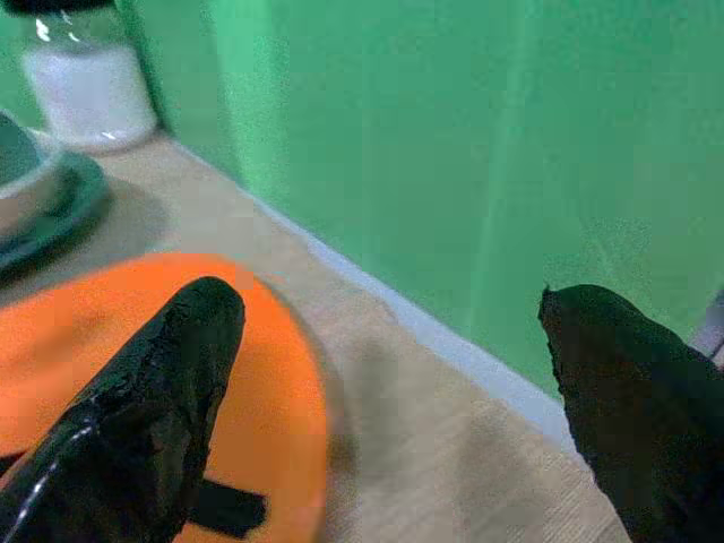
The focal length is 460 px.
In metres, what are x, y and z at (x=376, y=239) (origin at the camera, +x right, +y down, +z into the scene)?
(0.007, -0.015, 0.250)

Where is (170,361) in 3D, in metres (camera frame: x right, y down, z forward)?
(-0.029, 0.014, 0.069)

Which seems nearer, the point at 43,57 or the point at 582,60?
the point at 582,60

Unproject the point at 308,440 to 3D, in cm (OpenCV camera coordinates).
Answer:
(-2.0, 6.3, 16.6)

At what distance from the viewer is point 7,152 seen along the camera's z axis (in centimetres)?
27.0

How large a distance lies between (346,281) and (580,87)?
0.160 meters

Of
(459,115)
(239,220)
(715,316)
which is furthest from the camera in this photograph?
(239,220)

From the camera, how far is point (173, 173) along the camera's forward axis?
0.404 m

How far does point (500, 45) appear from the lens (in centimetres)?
14.9

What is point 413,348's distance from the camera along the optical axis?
21.7 centimetres

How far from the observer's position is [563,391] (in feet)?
0.297

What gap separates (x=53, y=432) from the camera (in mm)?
57

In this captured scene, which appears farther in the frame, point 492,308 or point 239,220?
point 239,220

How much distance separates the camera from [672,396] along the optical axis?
0.203 feet

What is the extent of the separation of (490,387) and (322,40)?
178 millimetres

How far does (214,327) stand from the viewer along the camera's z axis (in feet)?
0.281

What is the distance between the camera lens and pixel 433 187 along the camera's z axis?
0.652 ft

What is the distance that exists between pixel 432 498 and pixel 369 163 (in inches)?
5.93

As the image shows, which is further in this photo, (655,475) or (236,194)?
(236,194)

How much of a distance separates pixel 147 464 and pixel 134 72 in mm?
465

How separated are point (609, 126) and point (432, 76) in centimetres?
7.0

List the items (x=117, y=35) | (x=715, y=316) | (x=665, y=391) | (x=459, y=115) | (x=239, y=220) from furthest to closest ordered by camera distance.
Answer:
(x=117, y=35)
(x=239, y=220)
(x=459, y=115)
(x=715, y=316)
(x=665, y=391)

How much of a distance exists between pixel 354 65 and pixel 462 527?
0.191 m
